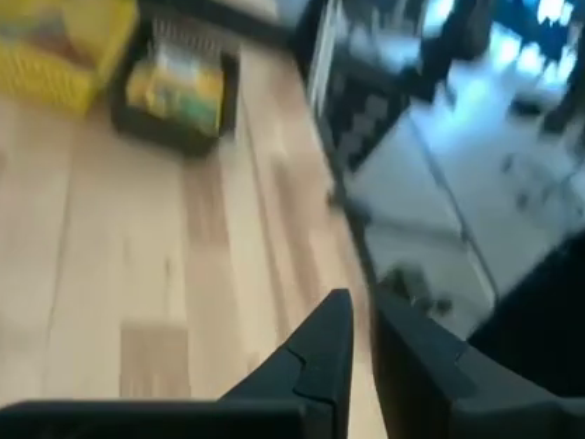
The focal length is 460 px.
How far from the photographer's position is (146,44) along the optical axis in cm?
49.2

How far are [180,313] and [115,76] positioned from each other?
0.233 meters

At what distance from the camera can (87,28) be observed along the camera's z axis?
1.617ft

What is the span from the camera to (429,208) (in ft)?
7.764

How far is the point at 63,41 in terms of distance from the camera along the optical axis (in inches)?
18.69

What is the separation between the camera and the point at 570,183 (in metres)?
3.087

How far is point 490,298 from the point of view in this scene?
2109mm

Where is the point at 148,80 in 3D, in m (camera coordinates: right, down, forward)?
(-0.140, -0.135, 0.454)

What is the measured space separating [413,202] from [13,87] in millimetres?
2119

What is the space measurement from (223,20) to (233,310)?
45.4 cm

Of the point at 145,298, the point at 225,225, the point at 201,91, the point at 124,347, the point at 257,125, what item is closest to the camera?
the point at 124,347

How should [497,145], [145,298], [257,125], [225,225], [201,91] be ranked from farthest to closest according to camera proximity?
[497,145], [257,125], [201,91], [225,225], [145,298]

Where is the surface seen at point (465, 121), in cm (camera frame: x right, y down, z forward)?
(131.5, -74.7, 338.4)

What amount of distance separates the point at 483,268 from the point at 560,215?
3.898 feet

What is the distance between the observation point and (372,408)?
0.375m

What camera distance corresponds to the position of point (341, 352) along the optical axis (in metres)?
0.072

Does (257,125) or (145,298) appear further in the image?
(257,125)

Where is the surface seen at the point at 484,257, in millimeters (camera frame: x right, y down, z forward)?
(1009, 199, 2316)

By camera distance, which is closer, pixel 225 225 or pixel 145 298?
pixel 145 298

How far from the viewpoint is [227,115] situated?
464 mm

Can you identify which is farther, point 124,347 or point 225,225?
point 225,225

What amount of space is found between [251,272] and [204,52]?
264 mm

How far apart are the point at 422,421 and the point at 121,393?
27.8cm
